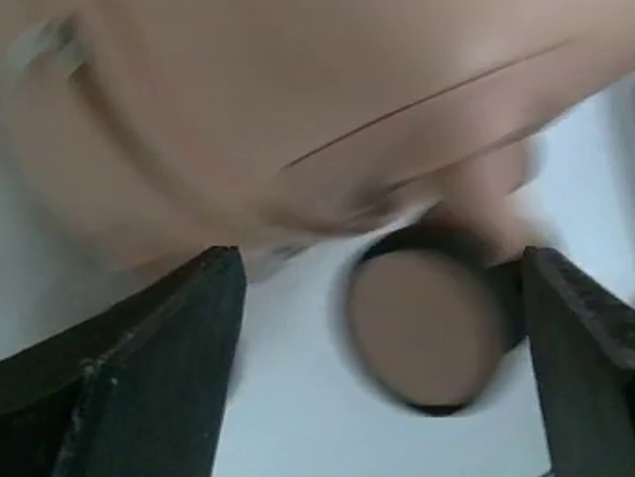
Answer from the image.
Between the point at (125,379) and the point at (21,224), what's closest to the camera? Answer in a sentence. The nearer one is the point at (125,379).
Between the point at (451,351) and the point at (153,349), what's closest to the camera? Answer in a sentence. The nearer one is the point at (153,349).
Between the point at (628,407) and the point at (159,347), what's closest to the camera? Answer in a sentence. The nearer one is the point at (628,407).
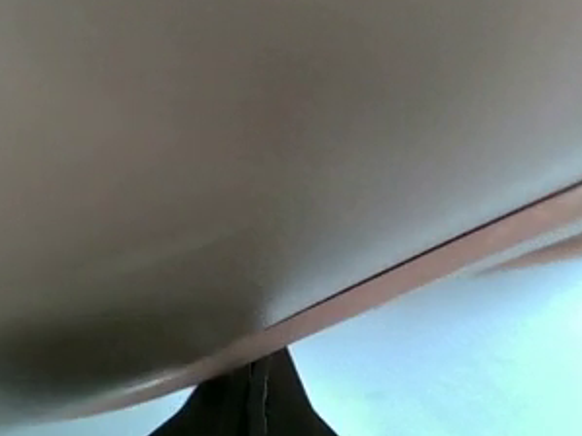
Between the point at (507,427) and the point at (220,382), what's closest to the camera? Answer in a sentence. The nearer one is the point at (220,382).
